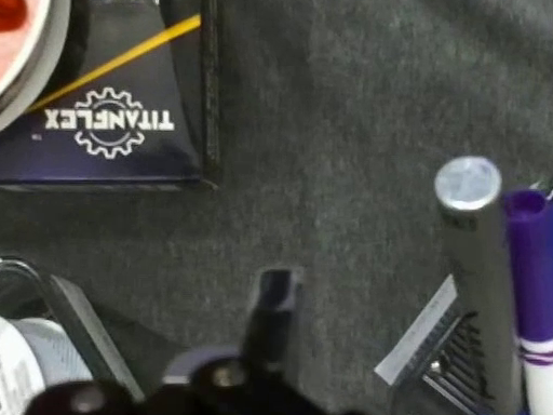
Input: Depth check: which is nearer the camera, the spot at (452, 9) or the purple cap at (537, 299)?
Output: the purple cap at (537, 299)
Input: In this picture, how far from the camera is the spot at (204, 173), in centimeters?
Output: 24.1 centimeters
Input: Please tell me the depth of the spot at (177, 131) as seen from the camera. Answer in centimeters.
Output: 23.9 centimeters
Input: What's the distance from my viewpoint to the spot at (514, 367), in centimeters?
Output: 22.2 centimeters
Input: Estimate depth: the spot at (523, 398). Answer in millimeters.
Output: 241 millimeters
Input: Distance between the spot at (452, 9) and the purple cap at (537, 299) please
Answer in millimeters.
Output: 139 millimeters
